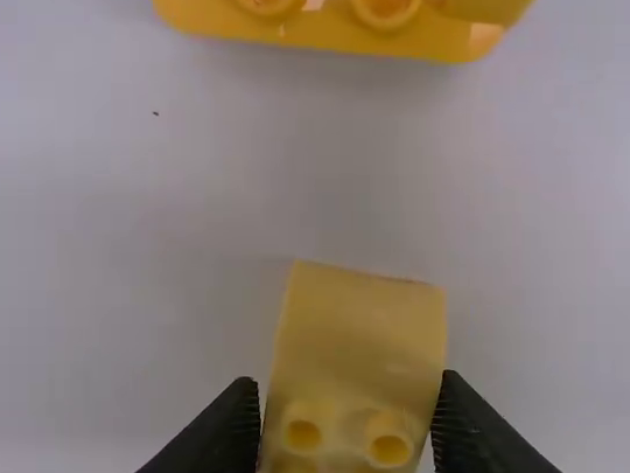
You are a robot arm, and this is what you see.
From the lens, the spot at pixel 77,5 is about 86 mm away.
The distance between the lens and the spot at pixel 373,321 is 85 mm.
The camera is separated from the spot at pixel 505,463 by 58 mm.
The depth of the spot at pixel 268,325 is 105 mm.
